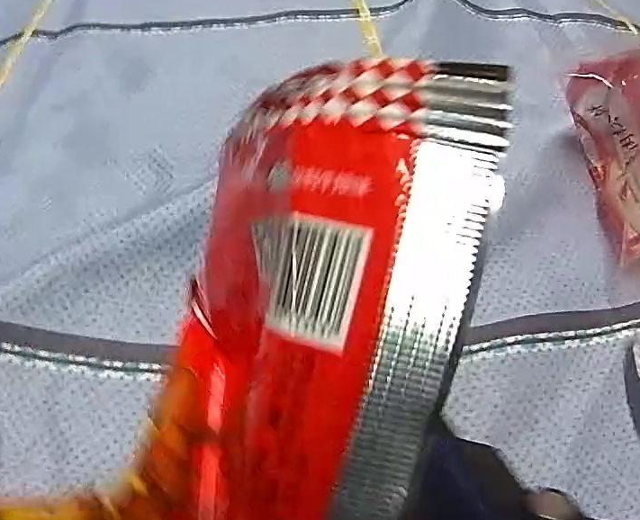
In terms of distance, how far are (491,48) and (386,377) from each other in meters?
0.192

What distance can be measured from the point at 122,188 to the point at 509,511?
0.137 metres

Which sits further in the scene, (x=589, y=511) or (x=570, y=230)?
(x=570, y=230)

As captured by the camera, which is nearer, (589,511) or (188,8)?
(589,511)

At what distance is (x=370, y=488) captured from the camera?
0.212 feet

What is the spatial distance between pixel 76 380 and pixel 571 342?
0.127 m

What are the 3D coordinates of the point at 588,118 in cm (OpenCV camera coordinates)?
(9.0, -4.3, 16.2)

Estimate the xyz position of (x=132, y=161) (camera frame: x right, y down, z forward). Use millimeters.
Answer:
(-59, -32, 167)

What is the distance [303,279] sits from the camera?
0.228 ft

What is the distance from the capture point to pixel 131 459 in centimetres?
11.2

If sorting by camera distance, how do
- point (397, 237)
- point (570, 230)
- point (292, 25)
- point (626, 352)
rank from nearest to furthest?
point (397, 237)
point (626, 352)
point (570, 230)
point (292, 25)

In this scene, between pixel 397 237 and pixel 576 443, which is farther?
pixel 576 443

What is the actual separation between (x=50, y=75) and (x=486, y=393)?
0.640 feet

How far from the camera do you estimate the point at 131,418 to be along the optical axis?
0.118 meters

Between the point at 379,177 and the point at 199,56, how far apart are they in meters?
0.162

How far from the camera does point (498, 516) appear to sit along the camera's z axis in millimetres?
77

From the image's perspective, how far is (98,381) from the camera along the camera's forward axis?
12.3 cm

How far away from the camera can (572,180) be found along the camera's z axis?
17.1 centimetres

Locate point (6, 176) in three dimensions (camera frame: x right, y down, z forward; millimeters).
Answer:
(-102, -28, 161)

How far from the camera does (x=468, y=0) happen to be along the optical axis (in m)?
0.236

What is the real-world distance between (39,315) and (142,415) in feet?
0.135

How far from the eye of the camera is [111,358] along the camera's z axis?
12.6 cm

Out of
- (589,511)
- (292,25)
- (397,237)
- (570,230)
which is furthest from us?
(292,25)
